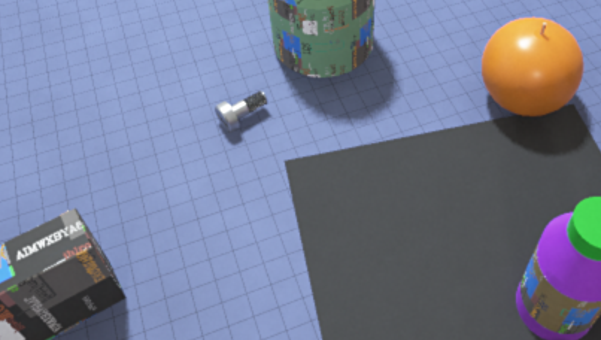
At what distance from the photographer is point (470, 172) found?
471 millimetres

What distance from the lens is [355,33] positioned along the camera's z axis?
0.493m

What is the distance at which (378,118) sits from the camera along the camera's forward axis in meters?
0.504

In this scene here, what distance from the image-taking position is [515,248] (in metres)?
0.436

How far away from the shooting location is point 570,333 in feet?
1.268

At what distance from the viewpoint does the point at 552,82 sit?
1.461ft

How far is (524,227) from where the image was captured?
0.444 m

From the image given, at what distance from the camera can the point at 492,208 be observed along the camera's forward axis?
45.4 cm
